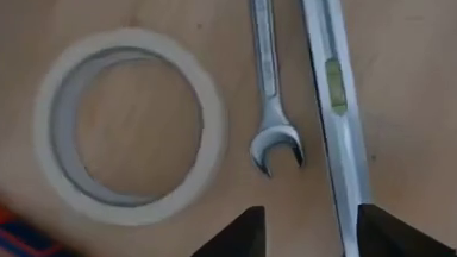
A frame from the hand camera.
Prompt: From the camera's view, which way should the silver wrench near (269, 70) be slid if it is meant to get closer to the white tape roll near (130, 126) sideways: left or right?
A) left
B) right
Response: A

Prompt: Does nudging the white tape roll near (130, 126) on its left side, as the camera sees it, move it closer or farther, relative to the silver wrench near (269, 70)?
A) closer
B) farther
Response: A

